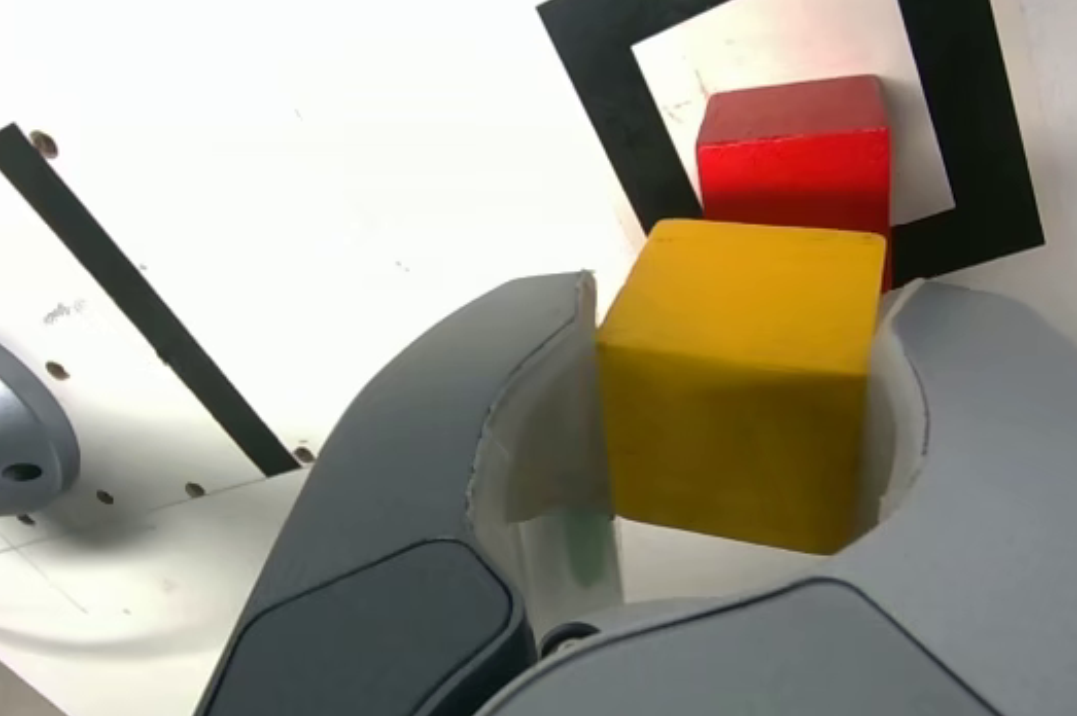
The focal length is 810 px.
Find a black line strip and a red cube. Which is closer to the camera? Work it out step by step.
Black line strip: at (124, 295), depth: about 28.2 cm
Red cube: at (791, 151), depth: about 16.6 cm
Depths: 16.6 < 28.2
Closer: red cube
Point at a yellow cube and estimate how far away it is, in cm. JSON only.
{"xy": [736, 375], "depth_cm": 11.3}
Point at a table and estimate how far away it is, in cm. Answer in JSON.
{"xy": [320, 5], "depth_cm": 21.0}
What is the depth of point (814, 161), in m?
0.166
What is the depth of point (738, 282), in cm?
12.7
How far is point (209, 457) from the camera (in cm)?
32.3
